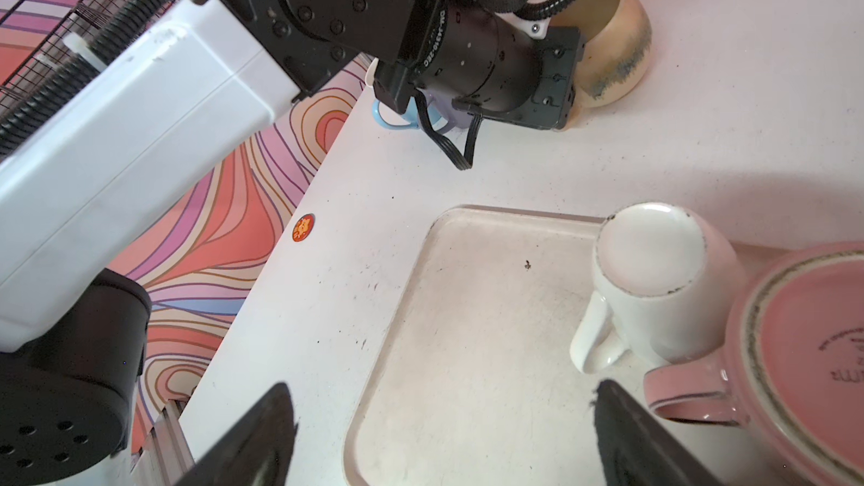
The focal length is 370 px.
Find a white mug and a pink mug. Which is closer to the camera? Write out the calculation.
White mug: pixel (667, 267), depth ≈ 18.0 cm
Pink mug: pixel (845, 367), depth ≈ 12.3 cm
Compare the depths: 12.3 < 18.0
Closer: pink mug
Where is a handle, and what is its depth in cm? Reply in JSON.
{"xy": [594, 335], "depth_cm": 21.7}
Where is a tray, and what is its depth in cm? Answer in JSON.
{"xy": [471, 437], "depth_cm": 29.6}
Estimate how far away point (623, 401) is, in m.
0.081
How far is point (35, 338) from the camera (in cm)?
18.3
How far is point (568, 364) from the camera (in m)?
0.279
